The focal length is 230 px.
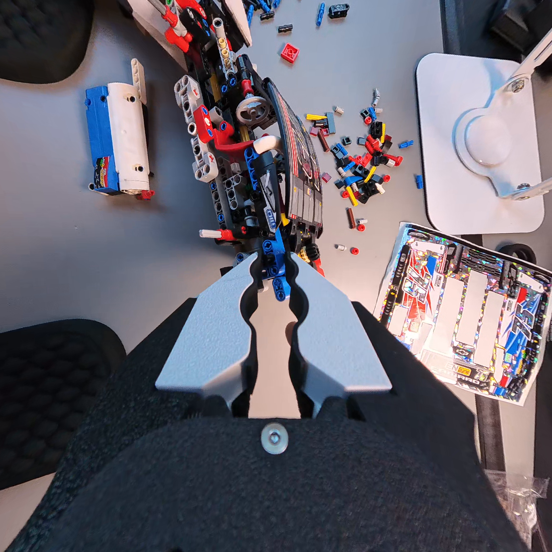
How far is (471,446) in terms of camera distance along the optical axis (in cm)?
5.2

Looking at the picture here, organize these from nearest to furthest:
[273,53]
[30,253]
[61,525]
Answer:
[61,525] < [30,253] < [273,53]

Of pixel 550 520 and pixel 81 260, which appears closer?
pixel 81 260

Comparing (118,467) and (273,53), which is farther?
(273,53)

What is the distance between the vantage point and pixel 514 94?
0.30 metres

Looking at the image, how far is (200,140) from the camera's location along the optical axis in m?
0.16

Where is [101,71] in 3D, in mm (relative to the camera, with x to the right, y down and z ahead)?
(-177, -208, 235)

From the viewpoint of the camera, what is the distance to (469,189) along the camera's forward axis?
0.938 feet

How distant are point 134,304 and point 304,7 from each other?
15.10 inches

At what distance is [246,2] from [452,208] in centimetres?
33.2

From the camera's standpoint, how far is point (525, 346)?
0.26 metres

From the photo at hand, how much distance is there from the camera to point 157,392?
6.2cm

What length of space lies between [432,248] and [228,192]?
0.779 feet

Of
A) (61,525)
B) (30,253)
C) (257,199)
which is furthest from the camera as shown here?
(30,253)

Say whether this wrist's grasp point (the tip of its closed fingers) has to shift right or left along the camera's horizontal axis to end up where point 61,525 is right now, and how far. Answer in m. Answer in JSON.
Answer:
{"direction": "left", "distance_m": 0.037}

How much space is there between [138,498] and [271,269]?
4.51 inches

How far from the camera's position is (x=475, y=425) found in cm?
27.5

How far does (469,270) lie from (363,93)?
0.794 ft

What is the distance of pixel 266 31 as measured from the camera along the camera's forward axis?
26.2 cm

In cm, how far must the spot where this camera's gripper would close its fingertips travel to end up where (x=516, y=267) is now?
30.2

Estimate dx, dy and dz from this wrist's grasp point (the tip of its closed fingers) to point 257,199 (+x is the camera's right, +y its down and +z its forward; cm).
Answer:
(-1.2, -3.4, -0.6)

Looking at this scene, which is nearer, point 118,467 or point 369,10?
point 118,467

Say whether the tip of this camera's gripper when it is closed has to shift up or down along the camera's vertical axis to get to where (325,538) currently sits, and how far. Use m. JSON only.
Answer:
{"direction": "down", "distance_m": 0.057}

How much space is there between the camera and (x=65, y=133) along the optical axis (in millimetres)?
228

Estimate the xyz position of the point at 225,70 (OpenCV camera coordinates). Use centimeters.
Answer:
(-3.5, -14.5, 16.3)

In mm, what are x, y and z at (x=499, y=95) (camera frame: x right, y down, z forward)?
(282, -228, 293)

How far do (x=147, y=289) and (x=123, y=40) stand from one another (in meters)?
0.26
